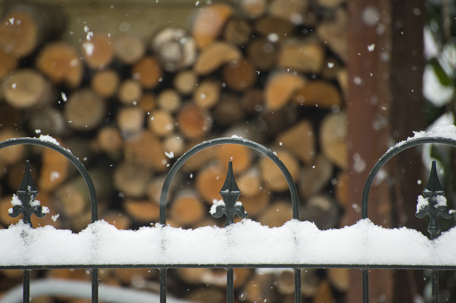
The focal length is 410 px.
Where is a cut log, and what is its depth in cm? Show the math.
Position in the image: (335, 139)
Edge pixels: (330, 113), (341, 168)
Size in pixels = √((341 - 330)² + (168 - 113)²) = 56 px
Real size ≈ 18.5 cm
Distance from the camera = focal length · real size / size in pixels = 410 · 18.5 / 56 = 135.4 cm
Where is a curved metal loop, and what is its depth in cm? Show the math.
Position in the image: (222, 142)
Edge pixels: (167, 174), (287, 168)
Size in pixels = √((287 - 167)² + (174 - 168)²) = 120 px
Real size ≈ 20.0 cm
Distance from the camera = focal length · real size / size in pixels = 410 · 20.0 / 120 = 68.3 cm
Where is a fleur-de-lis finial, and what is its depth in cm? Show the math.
Position in the image: (433, 202)
Edge pixels: (433, 161), (433, 238)
Size in pixels = 238 - 161 = 77 px
Real size ≈ 12.4 cm
Distance from the camera = focal length · real size / size in pixels = 410 · 12.4 / 77 = 66.0 cm
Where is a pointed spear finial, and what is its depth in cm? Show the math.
Position in the image: (27, 199)
Edge pixels: (27, 160), (27, 223)
Size in pixels = 223 - 160 = 63 px
Real size ≈ 10.6 cm
Distance from the camera = focal length · real size / size in pixels = 410 · 10.6 / 63 = 69.0 cm
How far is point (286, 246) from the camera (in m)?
0.669
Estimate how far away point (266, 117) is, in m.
1.359
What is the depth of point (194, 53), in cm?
136.6
